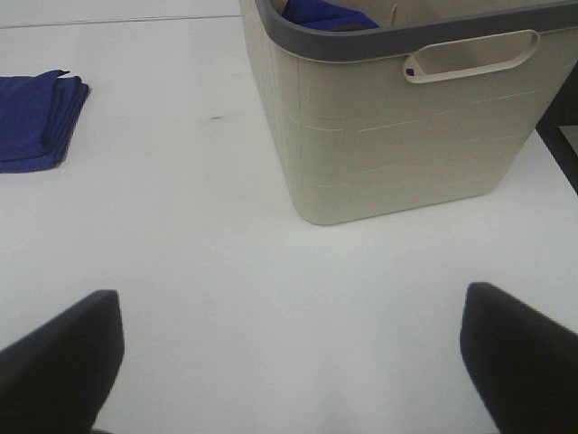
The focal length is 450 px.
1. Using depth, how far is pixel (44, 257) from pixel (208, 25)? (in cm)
Roughly 42.1 cm in a straight line.
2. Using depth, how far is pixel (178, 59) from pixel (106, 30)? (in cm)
Roughly 14.1 cm in a straight line.
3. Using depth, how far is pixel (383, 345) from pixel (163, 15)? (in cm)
Roughly 58.7 cm in a straight line.
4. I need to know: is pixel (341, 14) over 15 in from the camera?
yes
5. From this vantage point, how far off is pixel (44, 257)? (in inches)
About 16.6 in.
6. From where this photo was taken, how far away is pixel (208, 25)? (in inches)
Looks like 26.8 in.
